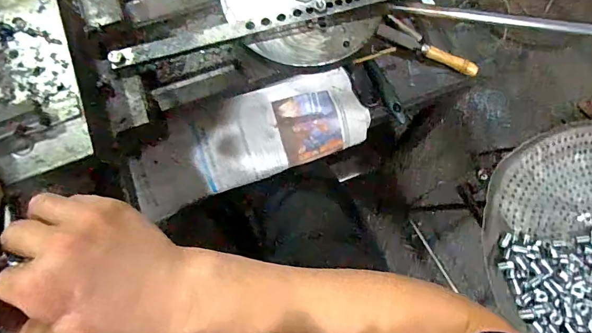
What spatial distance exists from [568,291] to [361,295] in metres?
0.424

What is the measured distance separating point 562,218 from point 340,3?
1.510ft

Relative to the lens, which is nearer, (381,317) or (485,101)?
(381,317)

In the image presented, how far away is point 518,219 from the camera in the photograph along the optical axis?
0.592 m

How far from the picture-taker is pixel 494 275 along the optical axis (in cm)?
56.5

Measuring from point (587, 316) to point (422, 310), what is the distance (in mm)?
412

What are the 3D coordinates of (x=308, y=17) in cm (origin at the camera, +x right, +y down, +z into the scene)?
(1.4, -16.7, 44.3)

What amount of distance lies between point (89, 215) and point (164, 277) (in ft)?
0.177

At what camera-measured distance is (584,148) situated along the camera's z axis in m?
0.597

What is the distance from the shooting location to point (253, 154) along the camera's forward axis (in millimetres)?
553

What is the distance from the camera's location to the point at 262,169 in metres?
0.562

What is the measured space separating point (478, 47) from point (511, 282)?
95.0 centimetres

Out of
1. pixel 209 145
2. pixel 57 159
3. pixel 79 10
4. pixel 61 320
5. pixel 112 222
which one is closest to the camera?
pixel 61 320

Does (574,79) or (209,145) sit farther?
(574,79)

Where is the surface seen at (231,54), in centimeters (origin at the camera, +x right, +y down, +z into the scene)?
(-7.8, -13.7, 49.4)

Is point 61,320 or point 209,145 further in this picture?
point 209,145

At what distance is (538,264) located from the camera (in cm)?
55.0

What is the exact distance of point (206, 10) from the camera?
1.655 ft

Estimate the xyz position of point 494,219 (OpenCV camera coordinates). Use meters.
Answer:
(0.290, 0.077, 0.584)

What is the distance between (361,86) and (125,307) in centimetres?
42.7

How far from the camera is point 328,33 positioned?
0.444 metres

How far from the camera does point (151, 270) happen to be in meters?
0.241

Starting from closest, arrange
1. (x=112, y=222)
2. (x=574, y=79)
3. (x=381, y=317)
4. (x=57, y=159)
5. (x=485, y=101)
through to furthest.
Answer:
1. (x=112, y=222)
2. (x=381, y=317)
3. (x=57, y=159)
4. (x=485, y=101)
5. (x=574, y=79)
